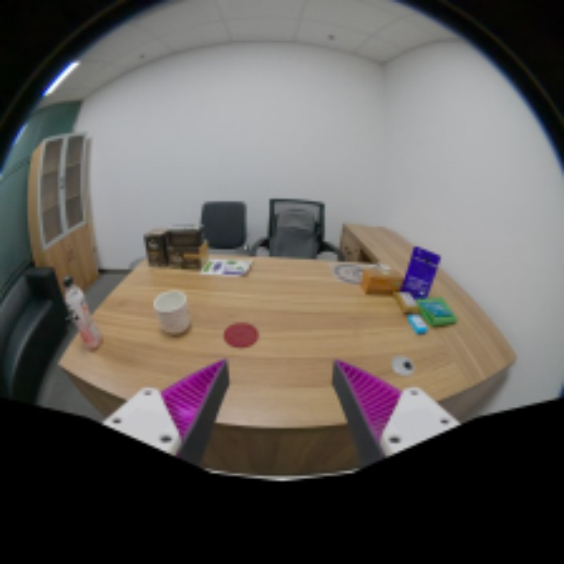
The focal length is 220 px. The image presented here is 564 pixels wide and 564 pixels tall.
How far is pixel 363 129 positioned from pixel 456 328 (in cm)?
187.2

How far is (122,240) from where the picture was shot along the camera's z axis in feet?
6.415

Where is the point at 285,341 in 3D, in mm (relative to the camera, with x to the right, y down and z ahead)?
(9, 151, 542)

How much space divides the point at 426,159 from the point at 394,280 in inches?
42.73

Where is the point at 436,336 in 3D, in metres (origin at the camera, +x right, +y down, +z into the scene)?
(0.495, 0.176, 0.560)

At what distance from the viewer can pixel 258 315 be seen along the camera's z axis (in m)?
0.623

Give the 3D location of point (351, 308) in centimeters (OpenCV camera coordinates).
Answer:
(22.0, 8.7, 68.0)

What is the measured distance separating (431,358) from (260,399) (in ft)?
1.538

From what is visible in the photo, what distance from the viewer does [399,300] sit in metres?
0.707

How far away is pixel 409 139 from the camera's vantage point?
4.063 feet

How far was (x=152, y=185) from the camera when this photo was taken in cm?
172.7

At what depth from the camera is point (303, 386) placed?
0.424 m

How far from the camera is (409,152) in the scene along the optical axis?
128.6cm

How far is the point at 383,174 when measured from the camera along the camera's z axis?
1.786 metres

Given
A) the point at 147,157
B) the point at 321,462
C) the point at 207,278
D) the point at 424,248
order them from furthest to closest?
the point at 147,157
the point at 424,248
the point at 207,278
the point at 321,462

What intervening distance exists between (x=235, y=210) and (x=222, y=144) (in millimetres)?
663

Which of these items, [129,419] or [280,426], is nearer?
[129,419]

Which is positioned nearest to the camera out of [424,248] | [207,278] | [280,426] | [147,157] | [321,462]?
[280,426]

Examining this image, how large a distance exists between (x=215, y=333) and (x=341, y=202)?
180.0 centimetres

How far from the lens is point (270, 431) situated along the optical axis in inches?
13.73

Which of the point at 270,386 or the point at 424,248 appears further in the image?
the point at 424,248

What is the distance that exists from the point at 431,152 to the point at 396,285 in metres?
1.088

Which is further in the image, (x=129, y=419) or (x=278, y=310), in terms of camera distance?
(x=278, y=310)
